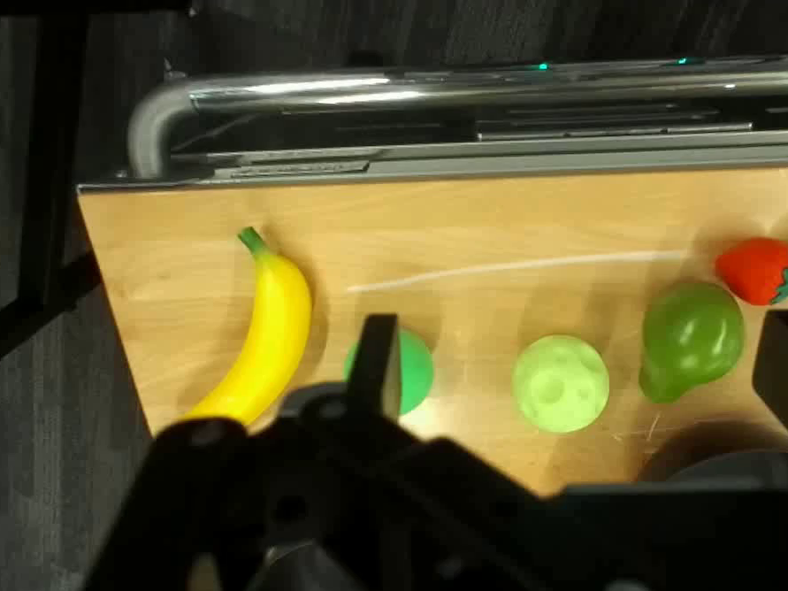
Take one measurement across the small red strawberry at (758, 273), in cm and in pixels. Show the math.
Real size ≈ 4.3 cm
Endpoints: (758, 237), (758, 305)
Size in the image = 305 - 237 = 68 px
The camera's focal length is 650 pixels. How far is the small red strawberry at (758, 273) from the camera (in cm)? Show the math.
Distance = focal length × real size / size in the image = 650 × 4.3 / 68 = 41.1 cm
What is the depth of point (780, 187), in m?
0.400
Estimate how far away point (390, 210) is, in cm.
41.3
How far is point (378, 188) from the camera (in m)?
0.407
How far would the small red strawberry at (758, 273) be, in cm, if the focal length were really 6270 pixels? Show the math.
Distance = focal length × real size / size in the image = 6270 × 4.3 / 68 = 396.5 cm
